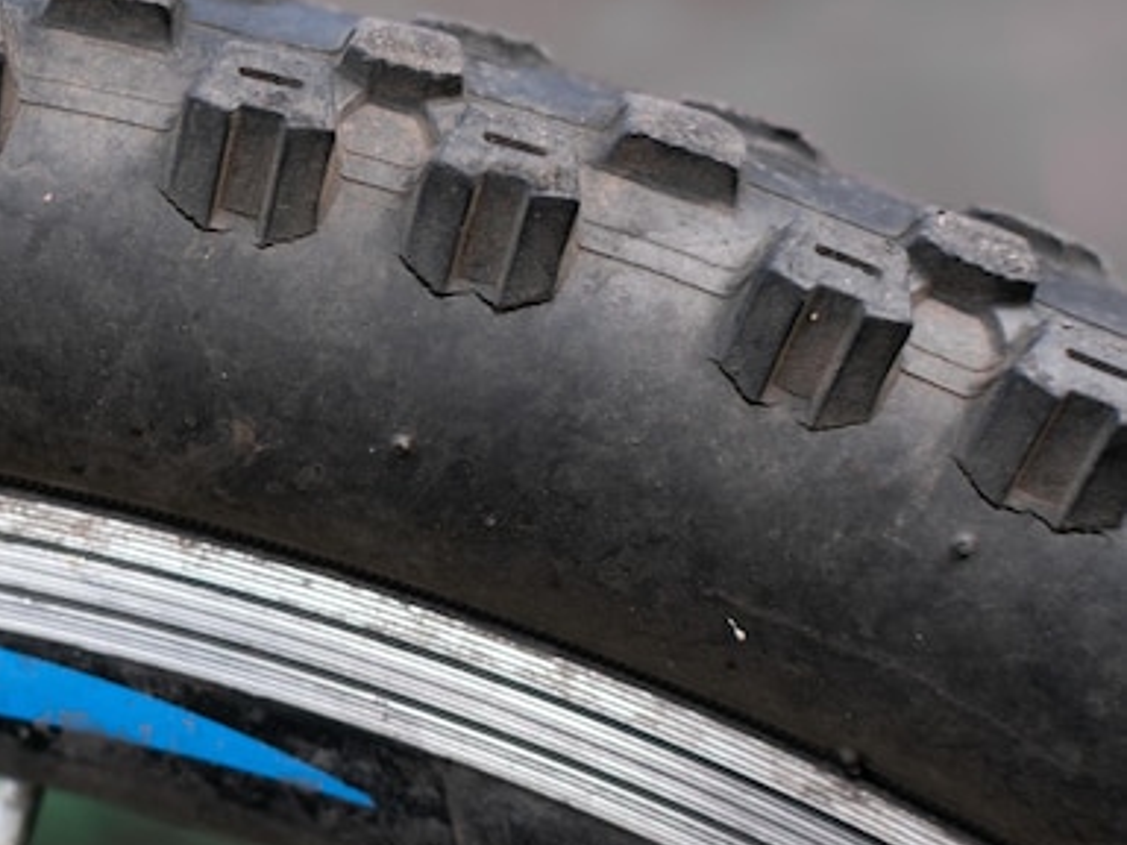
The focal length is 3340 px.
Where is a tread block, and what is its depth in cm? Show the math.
Location: (497, 209)
Opposite edges: (465, 289), (532, 115)
Span in pixels = √((532 - 465)² + (289 - 115)²) = 186 px
True span ≈ 1.5 cm
Distance from the camera = focal length · true span / span in pixels = 3340 · 1.5 / 186 = 26.9 cm
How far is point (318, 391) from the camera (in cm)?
27.3
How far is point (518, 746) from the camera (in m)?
0.283
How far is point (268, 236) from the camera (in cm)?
27.2
